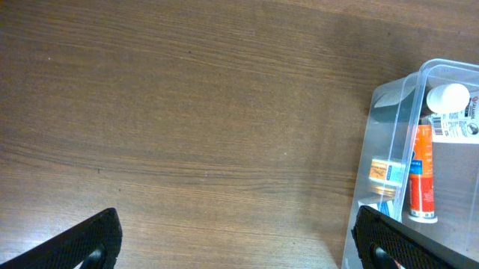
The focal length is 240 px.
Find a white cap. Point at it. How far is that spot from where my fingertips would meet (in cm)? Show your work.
Where the fingertips would meet: pixel (237, 221), depth ≈ 9.5 cm
White cap: pixel (447, 97), depth ≈ 24.9 cm
Ahead = object depth - fingertip depth = 24.9 - 9.5 = 15.4 cm
Right of the fingertips ≈ 21.6 cm
Down from the fingertips ≈ -7.3 cm
Straight-line distance = √(ahead² + right² + down²) = √(15.4² + 21.6² + (-7.3)²) = 27.5 cm
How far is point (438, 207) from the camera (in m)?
0.375
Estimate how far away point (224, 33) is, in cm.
34.1
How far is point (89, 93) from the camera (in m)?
0.327
